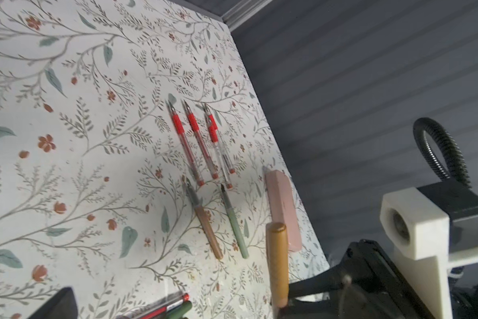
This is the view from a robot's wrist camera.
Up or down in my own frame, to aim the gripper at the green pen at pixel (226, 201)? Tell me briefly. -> You'd move down.
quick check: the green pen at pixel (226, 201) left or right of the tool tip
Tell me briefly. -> Right.
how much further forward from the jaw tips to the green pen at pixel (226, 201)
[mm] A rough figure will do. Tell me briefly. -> Around 308 millimeters forward.
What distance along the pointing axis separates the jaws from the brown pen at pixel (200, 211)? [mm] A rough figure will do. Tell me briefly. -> Around 248 millimeters forward.
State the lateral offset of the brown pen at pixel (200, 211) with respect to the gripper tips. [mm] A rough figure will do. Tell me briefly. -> Approximately 9 millimeters left.
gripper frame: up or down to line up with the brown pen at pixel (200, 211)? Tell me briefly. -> Move down.
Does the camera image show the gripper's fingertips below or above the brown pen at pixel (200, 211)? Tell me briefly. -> In the camera image, the gripper's fingertips are below the brown pen at pixel (200, 211).
